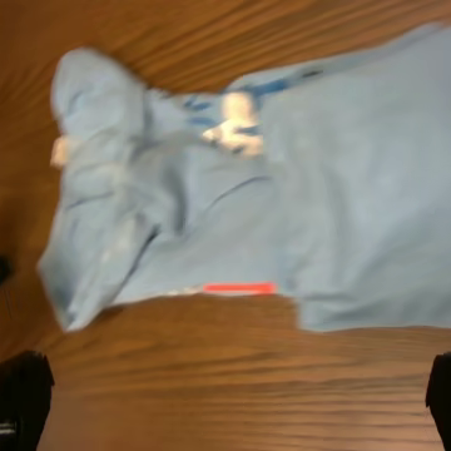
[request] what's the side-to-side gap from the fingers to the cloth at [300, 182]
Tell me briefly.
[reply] About 3.9 cm right.
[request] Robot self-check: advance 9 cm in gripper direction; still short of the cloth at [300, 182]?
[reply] yep
